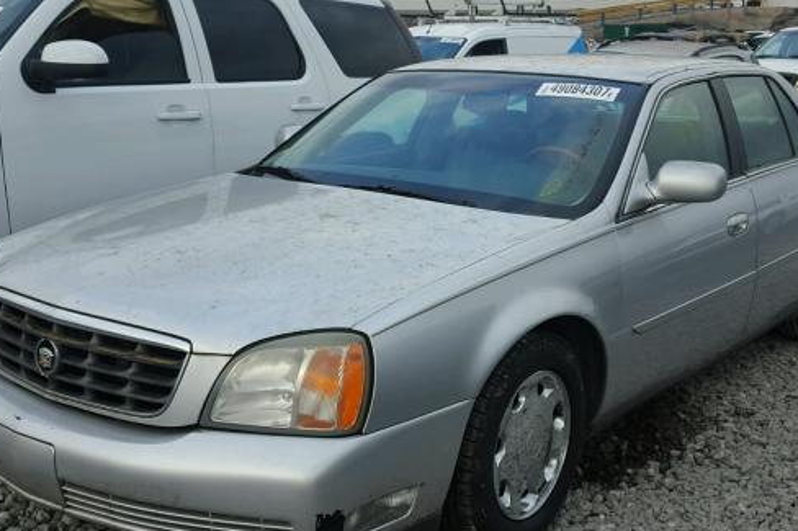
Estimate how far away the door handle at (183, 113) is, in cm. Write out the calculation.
Edges: (157, 115), (203, 115)
True span ≈ 23.9 cm
Span in the image = 203 - 157 = 46 px
Focal length ≈ 1010 px
Depth = focal length · true span / span in the image = 1010 · 23.9 / 46 = 524.8 cm
